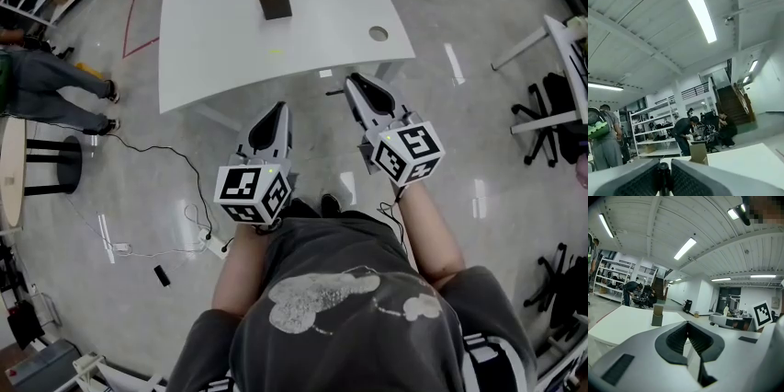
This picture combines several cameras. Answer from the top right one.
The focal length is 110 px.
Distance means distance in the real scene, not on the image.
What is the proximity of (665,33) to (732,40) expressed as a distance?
6.286 feet

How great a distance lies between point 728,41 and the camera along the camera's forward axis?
286.4cm

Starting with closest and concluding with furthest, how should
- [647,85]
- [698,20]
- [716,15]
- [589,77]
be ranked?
[698,20] → [716,15] → [589,77] → [647,85]

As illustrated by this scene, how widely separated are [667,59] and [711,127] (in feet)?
6.901

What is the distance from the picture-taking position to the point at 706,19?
1559 millimetres

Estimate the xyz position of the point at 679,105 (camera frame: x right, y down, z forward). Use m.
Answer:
(-0.213, 0.240, 3.659)

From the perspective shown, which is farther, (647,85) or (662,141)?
(647,85)

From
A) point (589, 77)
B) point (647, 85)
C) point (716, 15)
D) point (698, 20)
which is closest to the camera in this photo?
point (698, 20)

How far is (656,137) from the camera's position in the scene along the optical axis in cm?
350.2

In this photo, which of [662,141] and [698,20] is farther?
[662,141]

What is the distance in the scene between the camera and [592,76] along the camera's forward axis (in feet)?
7.733

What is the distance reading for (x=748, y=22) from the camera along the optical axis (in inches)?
85.91

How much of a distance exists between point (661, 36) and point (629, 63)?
112.5cm

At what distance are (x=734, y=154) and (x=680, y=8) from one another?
217.0 centimetres

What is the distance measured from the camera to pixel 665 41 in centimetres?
230.8

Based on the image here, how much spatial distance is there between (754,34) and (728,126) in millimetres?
2606

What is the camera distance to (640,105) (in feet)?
13.709

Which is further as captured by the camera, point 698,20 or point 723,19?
point 723,19

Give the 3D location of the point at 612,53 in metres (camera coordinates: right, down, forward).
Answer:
(-1.577, -1.039, 1.995)

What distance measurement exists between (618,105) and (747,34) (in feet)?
17.486

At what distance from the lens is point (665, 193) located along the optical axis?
86 mm

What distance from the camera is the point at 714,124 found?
8.214ft

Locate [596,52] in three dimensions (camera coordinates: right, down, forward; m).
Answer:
(-1.842, -1.024, 1.746)
